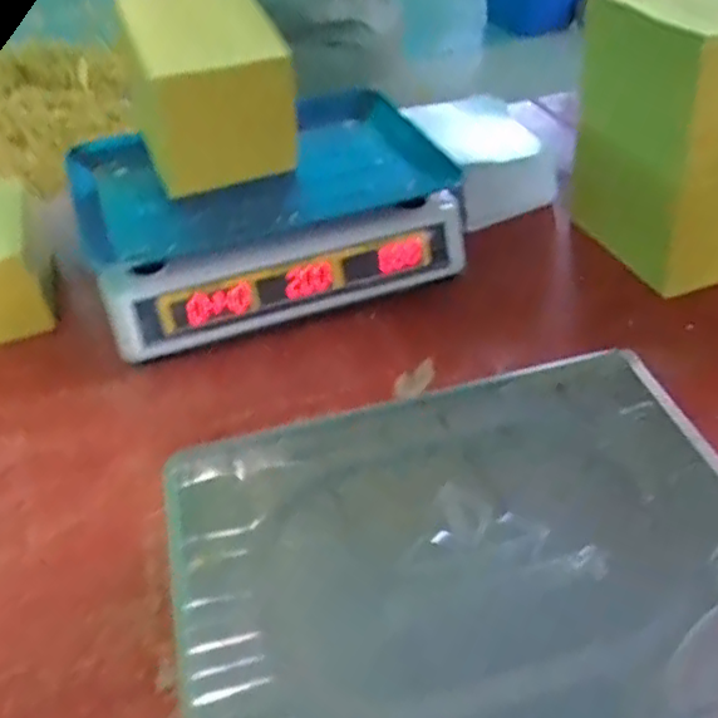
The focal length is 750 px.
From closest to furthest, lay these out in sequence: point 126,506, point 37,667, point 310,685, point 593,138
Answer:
point 310,685 < point 37,667 < point 126,506 < point 593,138

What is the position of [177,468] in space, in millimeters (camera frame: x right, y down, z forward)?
(-102, 61, 423)

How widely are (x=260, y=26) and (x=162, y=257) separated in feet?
0.722

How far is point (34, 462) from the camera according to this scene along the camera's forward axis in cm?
58.3

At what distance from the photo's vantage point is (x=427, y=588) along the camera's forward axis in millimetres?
369

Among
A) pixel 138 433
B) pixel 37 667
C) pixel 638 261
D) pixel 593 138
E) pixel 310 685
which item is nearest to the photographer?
pixel 310 685

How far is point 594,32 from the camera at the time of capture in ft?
2.453

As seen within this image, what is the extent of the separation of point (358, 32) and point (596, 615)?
5.934 ft

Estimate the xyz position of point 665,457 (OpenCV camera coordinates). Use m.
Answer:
(0.173, 0.055, 0.425)

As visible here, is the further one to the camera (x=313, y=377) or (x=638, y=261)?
(x=638, y=261)

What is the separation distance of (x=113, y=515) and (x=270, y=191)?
0.301 meters

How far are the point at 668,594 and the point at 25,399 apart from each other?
51.8cm

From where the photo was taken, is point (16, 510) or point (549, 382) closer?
point (549, 382)

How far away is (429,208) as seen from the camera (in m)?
0.656

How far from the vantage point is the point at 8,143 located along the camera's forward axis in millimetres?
2610

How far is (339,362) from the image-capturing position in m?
0.654

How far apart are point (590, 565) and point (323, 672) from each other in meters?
0.139

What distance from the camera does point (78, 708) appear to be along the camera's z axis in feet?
1.431

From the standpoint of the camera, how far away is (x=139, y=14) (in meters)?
0.650

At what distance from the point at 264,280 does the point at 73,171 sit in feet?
0.719

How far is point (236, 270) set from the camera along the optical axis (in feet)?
2.037

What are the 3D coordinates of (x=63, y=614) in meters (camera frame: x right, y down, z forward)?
(-0.189, 0.163, 0.482)

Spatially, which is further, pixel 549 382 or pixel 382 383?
pixel 382 383
